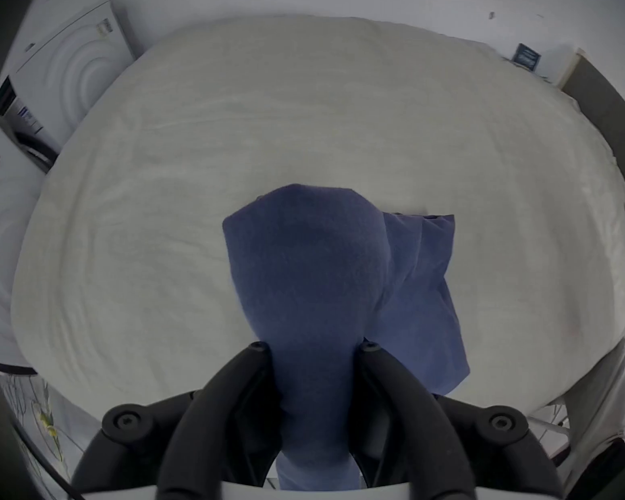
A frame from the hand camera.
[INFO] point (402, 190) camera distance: 26 centimetres.
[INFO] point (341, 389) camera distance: 9 centimetres.
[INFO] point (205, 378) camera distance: 20 centimetres.
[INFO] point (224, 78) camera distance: 34 centimetres.
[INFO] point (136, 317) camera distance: 21 centimetres.
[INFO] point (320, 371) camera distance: 9 centimetres.
